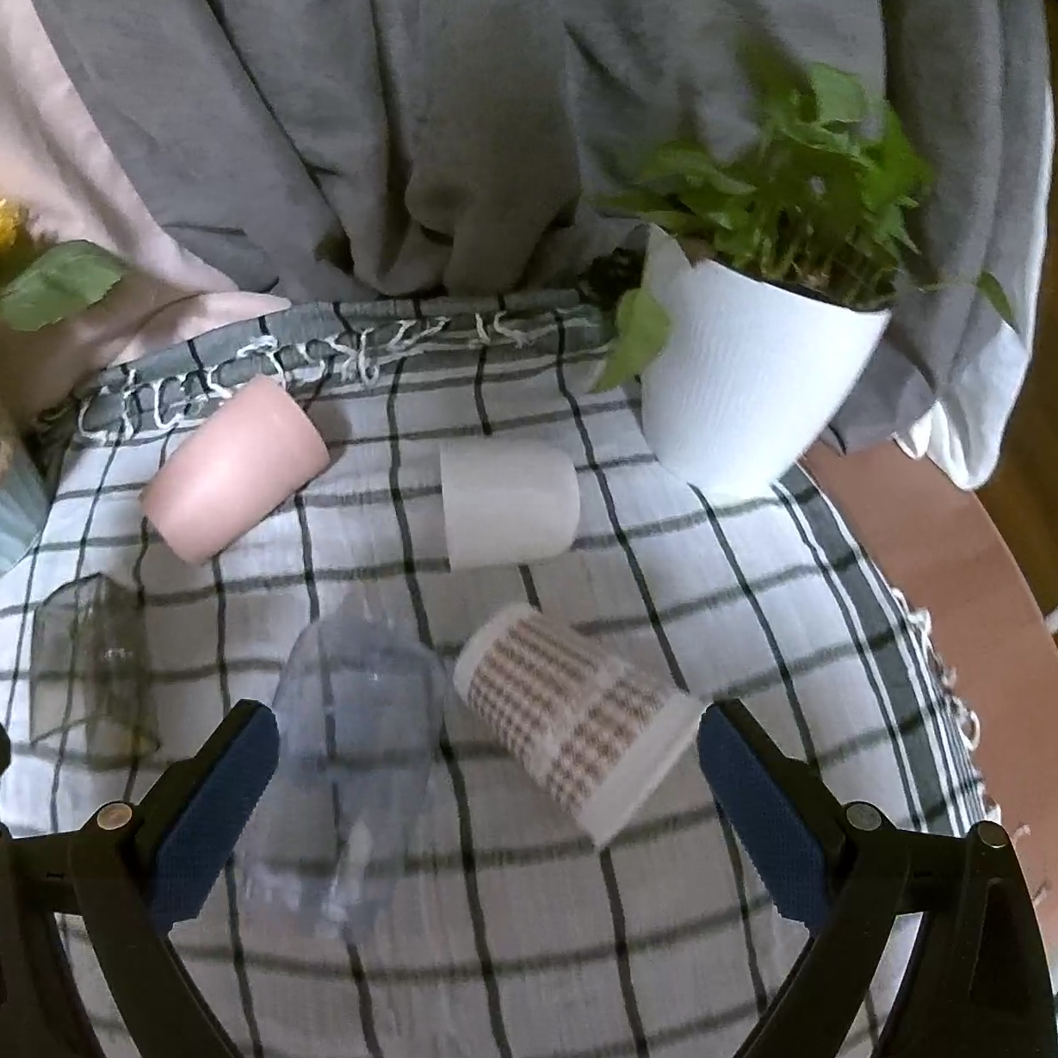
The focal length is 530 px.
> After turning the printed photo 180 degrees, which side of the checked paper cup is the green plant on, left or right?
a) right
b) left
b) left
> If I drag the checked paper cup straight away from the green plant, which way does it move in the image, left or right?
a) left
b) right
a) left
